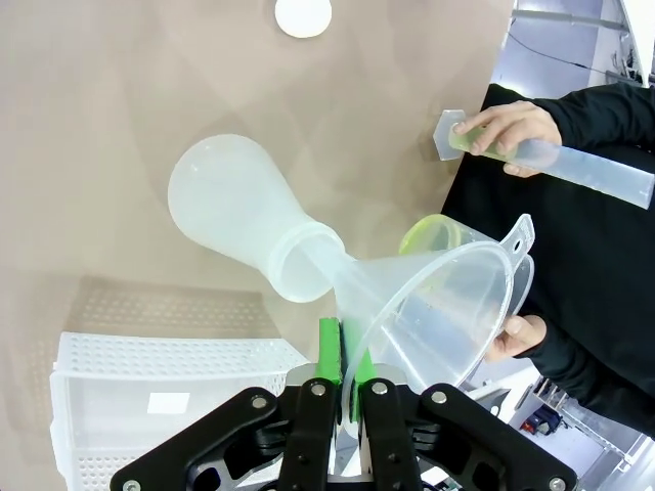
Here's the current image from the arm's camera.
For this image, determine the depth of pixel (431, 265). ~0.121 m
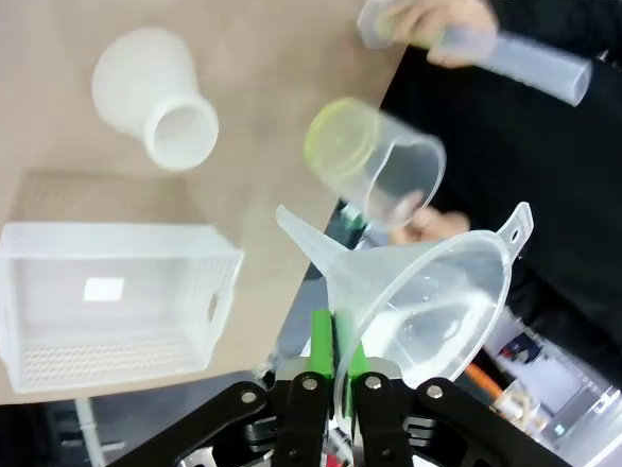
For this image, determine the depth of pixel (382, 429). ~0.083 m
